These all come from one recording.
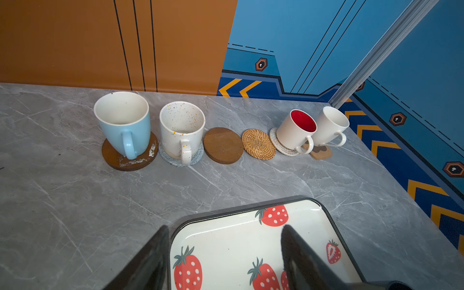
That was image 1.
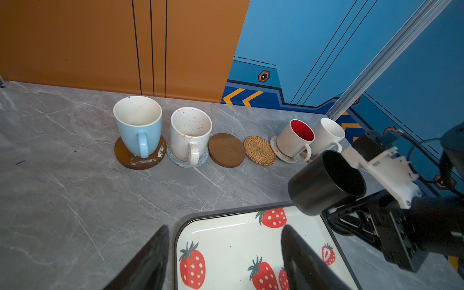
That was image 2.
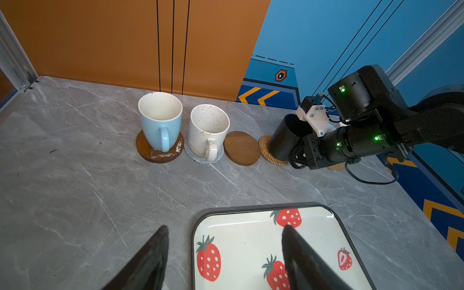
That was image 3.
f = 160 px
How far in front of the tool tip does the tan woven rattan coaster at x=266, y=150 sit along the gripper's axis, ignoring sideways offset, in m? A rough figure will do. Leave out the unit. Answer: 0.36
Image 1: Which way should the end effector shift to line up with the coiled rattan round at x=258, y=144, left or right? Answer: right
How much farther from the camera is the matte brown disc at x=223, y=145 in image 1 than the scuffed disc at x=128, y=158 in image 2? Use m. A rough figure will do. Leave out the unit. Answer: 0.07
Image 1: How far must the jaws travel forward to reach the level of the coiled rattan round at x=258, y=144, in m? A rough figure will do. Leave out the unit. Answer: 0.36
